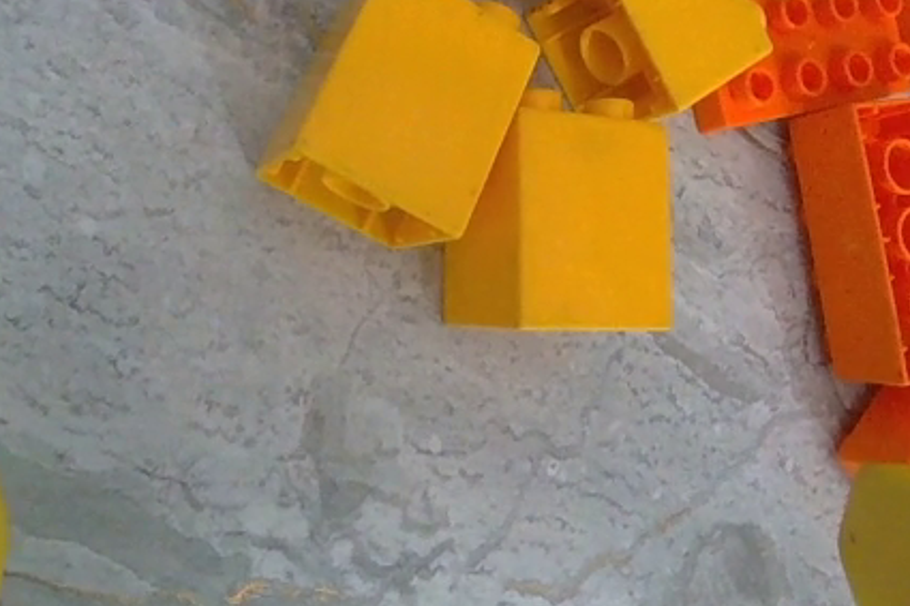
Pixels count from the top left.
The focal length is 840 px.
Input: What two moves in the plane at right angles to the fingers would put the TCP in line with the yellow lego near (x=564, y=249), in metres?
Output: 0.024 right, then 0.001 up
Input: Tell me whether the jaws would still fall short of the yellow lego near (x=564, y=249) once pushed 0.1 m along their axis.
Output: Nope.
